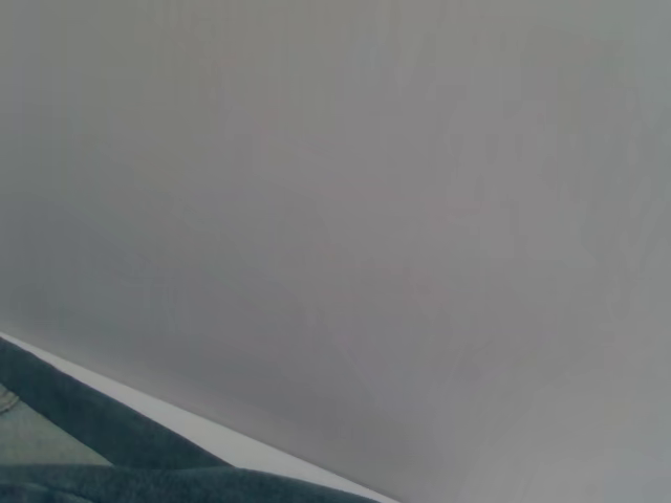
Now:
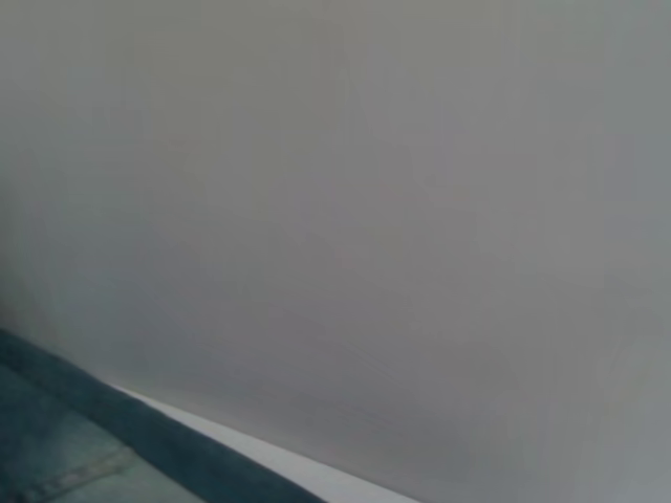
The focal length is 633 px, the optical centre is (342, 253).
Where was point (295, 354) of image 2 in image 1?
[186, 312]
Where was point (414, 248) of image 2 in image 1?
[300, 215]
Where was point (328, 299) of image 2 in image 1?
[219, 259]
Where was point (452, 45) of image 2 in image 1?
[339, 24]
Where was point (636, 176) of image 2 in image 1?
[493, 159]
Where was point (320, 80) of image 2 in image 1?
[218, 45]
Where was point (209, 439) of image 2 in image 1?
[97, 391]
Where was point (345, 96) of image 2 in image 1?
[241, 63]
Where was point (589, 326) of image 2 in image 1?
[449, 295]
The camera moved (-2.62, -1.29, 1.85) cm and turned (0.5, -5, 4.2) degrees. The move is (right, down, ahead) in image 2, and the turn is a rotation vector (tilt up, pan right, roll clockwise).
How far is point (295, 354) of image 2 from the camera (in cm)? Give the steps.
Match in image 1: (186, 312)
Lens distortion: small
With the camera's turn undone = (186, 312) rotated by (-0.5, 5, -4.2) degrees = (248, 326)
Shift in x = 248 - 295 = -47 px
Pixels from centre = 248 - 342 = -94 px
Depth = (focal length × move right - pixels from centre × move ahead) / shift = (633 × (-2.62) - (-94) × 1.85) / (-47) = (-1658.46 - (-173.9)) / (-47) = -1484.56 / (-47) = 31.6 cm
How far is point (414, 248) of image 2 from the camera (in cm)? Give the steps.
Match in image 1: (300, 215)
Lens distortion: small
With the camera's turn undone = (300, 215) rotated by (-0.5, 5, -4.2) degrees = (353, 222)
Shift in x = 353 - 414 = -61 px
Pixels from centre = 353 - 342 = 11 px
Depth = (focal length × move right - pixels from centre × move ahead) / shift = (633 × (-2.62) - 11 × 1.85) / (-61) = (-1658.46 - 20.35) / (-61) = -1678.81 / (-61) = 27.5 cm
